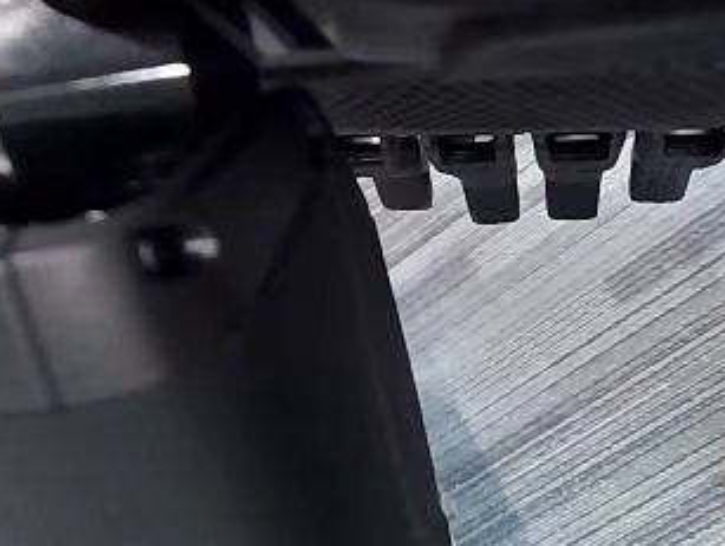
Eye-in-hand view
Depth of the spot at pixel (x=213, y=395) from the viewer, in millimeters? Approx. 47 millimeters
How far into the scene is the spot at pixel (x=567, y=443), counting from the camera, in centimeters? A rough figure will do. Approx. 61 centimeters
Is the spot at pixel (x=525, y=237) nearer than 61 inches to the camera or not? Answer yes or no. Yes
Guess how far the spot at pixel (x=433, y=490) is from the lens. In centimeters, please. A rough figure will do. Approx. 9 centimeters
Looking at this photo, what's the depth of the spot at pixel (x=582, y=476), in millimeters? Approx. 593 millimeters
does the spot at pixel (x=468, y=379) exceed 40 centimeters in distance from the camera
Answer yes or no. Yes
